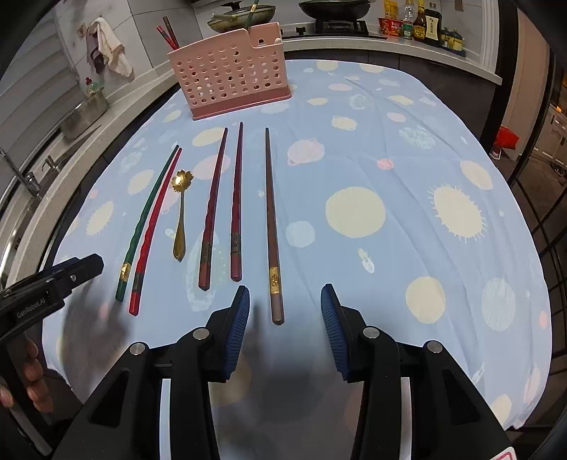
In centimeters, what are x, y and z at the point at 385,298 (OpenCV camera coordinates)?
(6.8, 4.1, 13.4)

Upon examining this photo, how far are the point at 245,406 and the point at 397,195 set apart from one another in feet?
0.675

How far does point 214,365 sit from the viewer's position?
2.55 inches

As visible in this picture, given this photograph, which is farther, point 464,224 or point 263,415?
point 464,224

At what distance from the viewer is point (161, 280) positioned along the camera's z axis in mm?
167

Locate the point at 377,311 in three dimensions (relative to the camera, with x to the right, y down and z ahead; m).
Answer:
(0.061, 0.049, 0.130)

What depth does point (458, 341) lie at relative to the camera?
0.105 meters

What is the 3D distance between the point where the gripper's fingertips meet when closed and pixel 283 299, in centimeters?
1.7

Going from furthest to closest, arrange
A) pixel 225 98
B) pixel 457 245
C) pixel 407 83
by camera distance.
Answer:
pixel 407 83 → pixel 225 98 → pixel 457 245

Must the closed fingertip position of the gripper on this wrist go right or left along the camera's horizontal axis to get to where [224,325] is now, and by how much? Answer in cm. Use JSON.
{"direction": "left", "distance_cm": 2.7}

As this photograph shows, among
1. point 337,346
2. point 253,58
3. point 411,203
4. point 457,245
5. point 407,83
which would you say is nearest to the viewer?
point 337,346

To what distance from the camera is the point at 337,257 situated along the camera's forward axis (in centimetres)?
15.7

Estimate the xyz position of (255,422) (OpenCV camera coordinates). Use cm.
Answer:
(-1.8, 11.6, 10.1)

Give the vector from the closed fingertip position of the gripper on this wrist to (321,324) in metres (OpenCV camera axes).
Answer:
(0.023, 0.019, 0.003)

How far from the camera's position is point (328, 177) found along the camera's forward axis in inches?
7.93

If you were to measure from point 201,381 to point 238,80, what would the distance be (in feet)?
1.249

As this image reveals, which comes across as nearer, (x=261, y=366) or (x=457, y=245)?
(x=261, y=366)

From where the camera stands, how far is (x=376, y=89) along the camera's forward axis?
31.6 cm

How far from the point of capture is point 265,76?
28.8cm

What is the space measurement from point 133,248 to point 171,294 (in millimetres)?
84

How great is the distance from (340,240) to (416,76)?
0.849 metres

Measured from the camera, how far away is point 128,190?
0.835ft

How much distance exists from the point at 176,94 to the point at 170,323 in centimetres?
63.1

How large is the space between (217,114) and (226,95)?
1.54 inches

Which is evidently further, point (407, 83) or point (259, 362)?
point (407, 83)

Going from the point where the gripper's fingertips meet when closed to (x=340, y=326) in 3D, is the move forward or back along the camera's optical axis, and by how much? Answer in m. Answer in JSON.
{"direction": "back", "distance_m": 0.044}

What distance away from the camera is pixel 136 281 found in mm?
168
